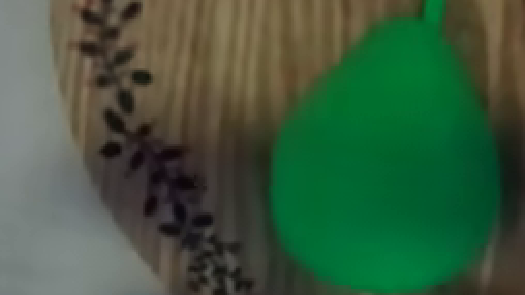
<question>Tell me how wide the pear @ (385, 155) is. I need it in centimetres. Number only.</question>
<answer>6.6</answer>
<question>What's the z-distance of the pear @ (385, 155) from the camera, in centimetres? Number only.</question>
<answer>21.9</answer>
